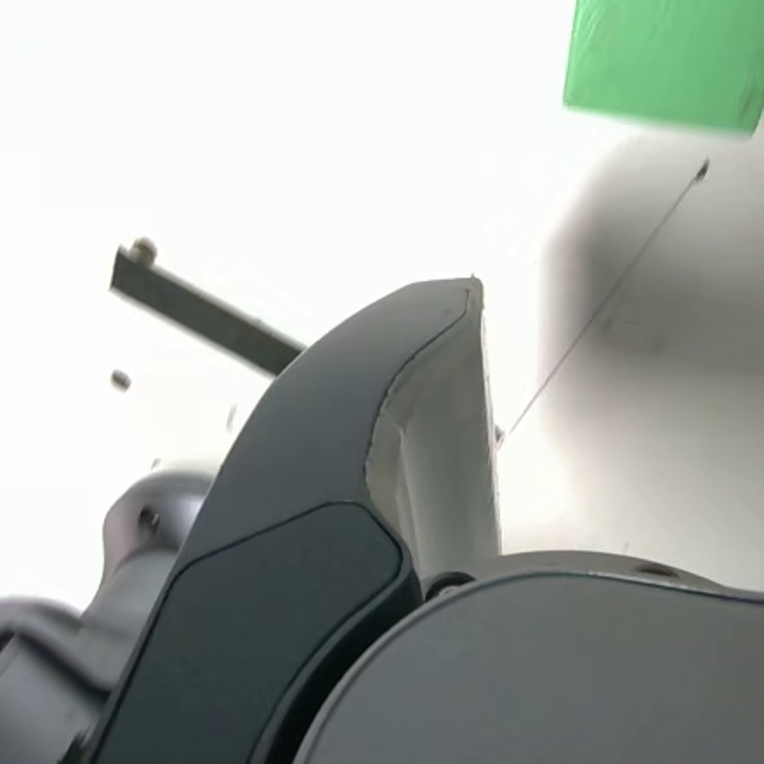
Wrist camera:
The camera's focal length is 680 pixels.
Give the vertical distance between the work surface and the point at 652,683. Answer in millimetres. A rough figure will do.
153 mm
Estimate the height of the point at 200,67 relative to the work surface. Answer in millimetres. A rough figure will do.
0 mm
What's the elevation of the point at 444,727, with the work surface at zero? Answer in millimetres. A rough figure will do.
158 mm
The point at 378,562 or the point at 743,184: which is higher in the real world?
The point at 378,562
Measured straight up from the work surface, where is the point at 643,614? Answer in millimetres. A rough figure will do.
147 mm
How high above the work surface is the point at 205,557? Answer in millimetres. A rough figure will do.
144 mm
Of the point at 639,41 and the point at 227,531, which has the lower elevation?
The point at 639,41
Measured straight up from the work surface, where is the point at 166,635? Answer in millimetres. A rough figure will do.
153 mm
